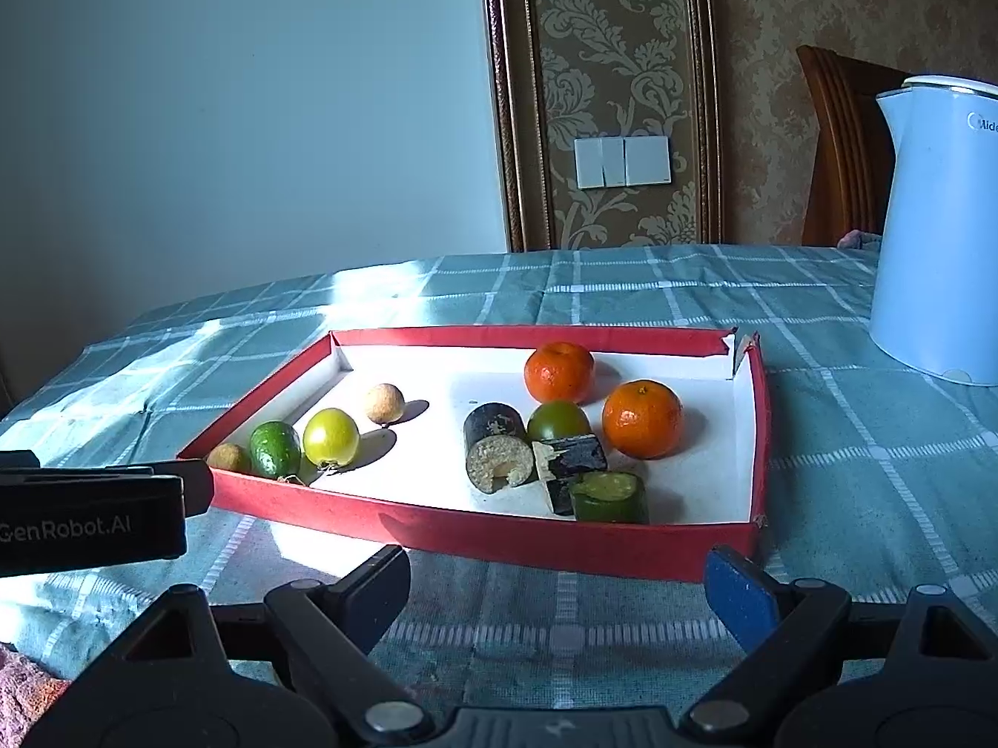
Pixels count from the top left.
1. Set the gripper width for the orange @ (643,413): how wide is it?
0.042 metres
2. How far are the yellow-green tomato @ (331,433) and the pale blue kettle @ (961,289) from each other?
0.439 metres
